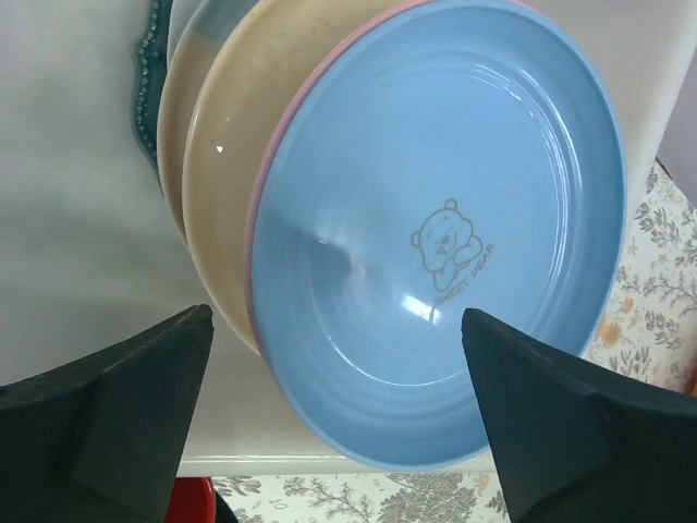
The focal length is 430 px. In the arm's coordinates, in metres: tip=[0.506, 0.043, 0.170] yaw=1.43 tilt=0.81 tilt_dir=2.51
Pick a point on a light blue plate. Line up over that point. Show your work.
Light blue plate: at (447, 179)
Going straight down, the gripper lands at: (307, 298)
Error right in the picture ~ 0.068 m
Error up in the picture ~ 0.048 m
Picture right, in the arm's axes = (cos(yaw), sin(yaw)) = (cos(1.43), sin(1.43)) = (0.140, 0.990)
Picture up, in the arm's axes = (-sin(yaw), cos(yaw)) = (-0.990, 0.140)
Move = error right * picture right + error up * picture up = 0.068 * (0.140, 0.990) + 0.048 * (-0.990, 0.140) = (-0.038, 0.074) m
New position = tip + move = (0.506, 0.043) + (-0.038, 0.074) = (0.468, 0.117) m
Length of the move = sqrt((-0.038)**2 + 0.074**2) = 0.083 m
Already lined up (within 0.02 m)? 0.083 >= 0.02, so no
